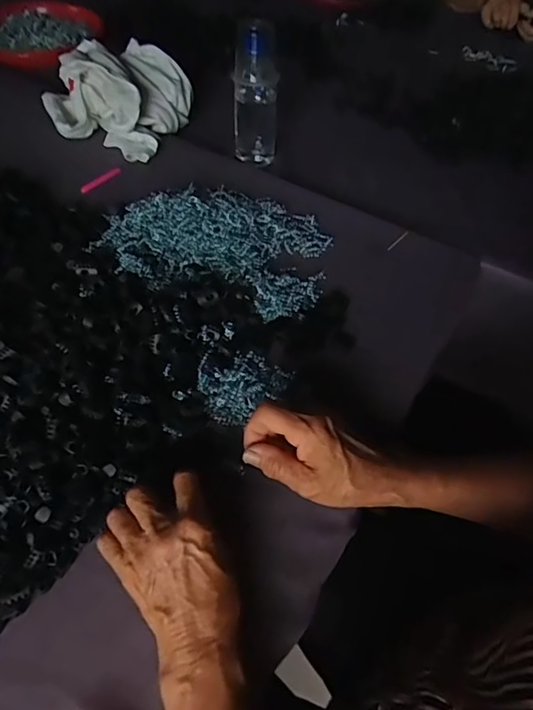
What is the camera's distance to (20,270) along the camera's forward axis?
56.7cm

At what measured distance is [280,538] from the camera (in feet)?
1.335

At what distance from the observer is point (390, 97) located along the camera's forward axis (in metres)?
0.854

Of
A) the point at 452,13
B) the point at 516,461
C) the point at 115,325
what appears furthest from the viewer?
the point at 452,13

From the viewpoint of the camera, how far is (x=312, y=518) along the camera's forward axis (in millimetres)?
426

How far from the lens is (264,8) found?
3.764ft

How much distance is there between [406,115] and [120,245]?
54.4cm

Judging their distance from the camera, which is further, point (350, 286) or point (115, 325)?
point (350, 286)

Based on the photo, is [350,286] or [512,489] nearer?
[512,489]

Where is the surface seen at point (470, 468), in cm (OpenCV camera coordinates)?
(16.1, 8.9, 40.9)

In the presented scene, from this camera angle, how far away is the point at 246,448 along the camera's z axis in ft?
1.374

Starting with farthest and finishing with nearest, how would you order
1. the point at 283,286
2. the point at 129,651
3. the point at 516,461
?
the point at 283,286 > the point at 516,461 > the point at 129,651

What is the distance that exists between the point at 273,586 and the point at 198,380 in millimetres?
188

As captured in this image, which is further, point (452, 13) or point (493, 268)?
point (452, 13)

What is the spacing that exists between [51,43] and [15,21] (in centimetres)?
12.5

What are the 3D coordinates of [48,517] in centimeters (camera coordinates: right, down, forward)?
(-15.9, 11.9, 39.3)

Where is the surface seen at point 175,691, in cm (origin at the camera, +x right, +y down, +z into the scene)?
(-5.3, 19.9, 32.0)

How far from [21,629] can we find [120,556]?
0.084 meters

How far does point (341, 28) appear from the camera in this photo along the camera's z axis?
1142 millimetres

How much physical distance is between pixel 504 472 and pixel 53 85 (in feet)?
2.694

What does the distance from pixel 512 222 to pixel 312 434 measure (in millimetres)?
489

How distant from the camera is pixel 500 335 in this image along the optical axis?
66.1 centimetres

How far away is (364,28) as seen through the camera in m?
1.093
